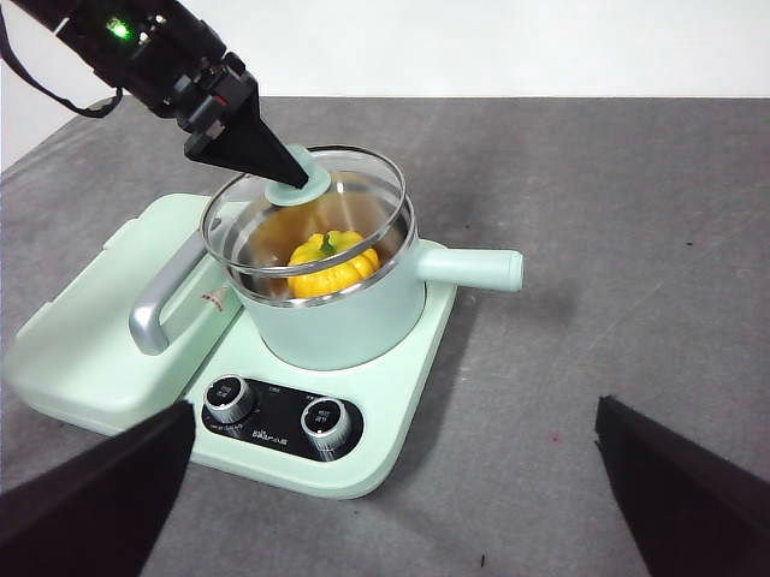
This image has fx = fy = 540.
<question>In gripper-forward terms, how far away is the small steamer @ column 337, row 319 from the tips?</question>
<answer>Roughly 259 mm ahead of the tips.</answer>
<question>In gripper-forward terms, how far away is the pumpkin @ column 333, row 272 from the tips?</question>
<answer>Roughly 265 mm ahead of the tips.</answer>
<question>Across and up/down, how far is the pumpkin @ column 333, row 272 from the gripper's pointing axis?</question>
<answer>You'd move 44 mm left and 60 mm down.</answer>
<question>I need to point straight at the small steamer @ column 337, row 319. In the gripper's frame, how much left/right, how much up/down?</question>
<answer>It's 43 mm left and 95 mm down.</answer>
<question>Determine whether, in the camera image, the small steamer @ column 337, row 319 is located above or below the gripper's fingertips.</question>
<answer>In the camera image, the small steamer @ column 337, row 319 is above the gripper's fingertips.</answer>
